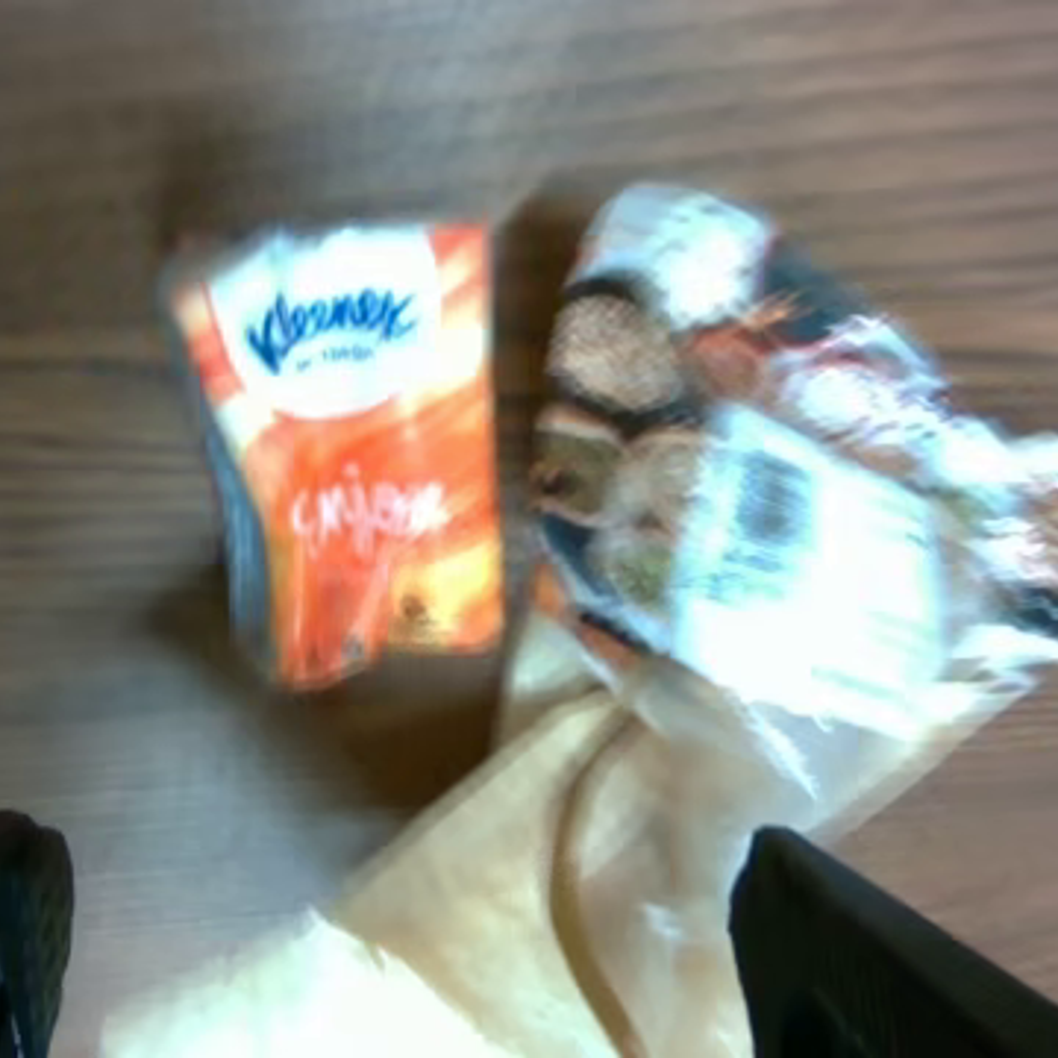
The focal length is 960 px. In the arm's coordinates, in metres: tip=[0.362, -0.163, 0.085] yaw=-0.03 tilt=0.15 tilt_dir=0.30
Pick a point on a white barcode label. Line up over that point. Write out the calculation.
White barcode label: at (809, 577)
Going straight down, the gripper lands at: (331, 573)
Error right in the picture ≈ 0.069 m
Error up in the picture ≈ 0.008 m
Picture right, in the arm's axes = (cos(yaw), sin(yaw)) = (cos(-0.03), sin(-0.03)) = (1.000, -0.030)
Picture up, in the arm's axes = (-sin(yaw), cos(yaw)) = (0.030, 1.000)
Move = error right · picture right + error up · picture up = 0.069 · (1.000, -0.030) + 0.008 · (0.030, 1.000) = (0.069, 0.006) m
Target = tip + move = (0.362, -0.163) + (0.069, 0.006) = (0.431, -0.157) m
Distance to move = √(0.069² + 0.006²) = 0.069 m
Lined up before the move (within 0.02 m)? 0.069 ≥ 0.02, so no
